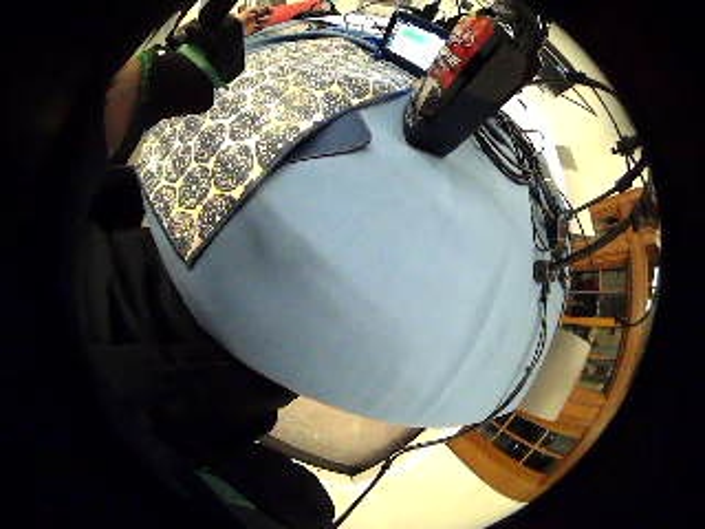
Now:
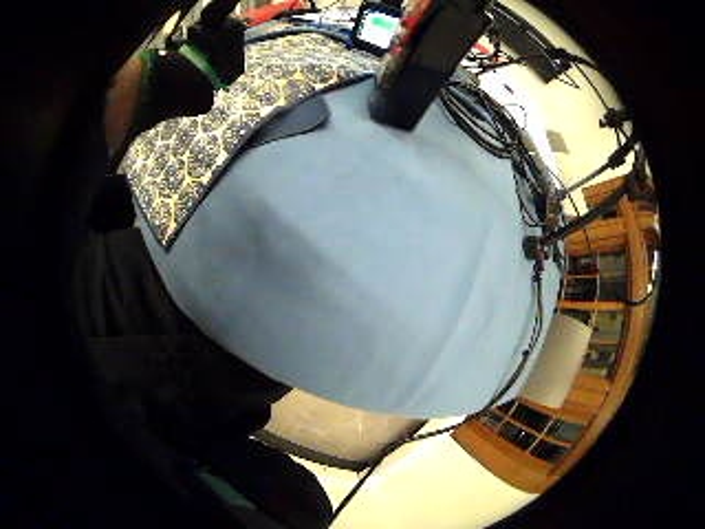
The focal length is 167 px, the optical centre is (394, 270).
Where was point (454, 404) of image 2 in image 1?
[463, 419]
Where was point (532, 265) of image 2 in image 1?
[539, 288]
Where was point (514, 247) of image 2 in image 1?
[526, 271]
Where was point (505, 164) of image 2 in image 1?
[523, 190]
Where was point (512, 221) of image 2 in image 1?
[526, 246]
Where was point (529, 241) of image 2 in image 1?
[539, 265]
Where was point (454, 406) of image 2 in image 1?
[459, 419]
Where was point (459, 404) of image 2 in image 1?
[463, 417]
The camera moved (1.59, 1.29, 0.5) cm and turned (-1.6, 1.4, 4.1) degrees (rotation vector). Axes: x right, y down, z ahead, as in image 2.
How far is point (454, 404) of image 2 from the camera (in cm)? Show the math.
In image 1: (463, 419)
Lens distortion: too large to triangulate
Estimated depth ≈ 12.6 cm
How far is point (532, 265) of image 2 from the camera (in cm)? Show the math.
In image 1: (539, 288)
Lens distortion: too large to triangulate
Estimated depth ≈ 21.3 cm
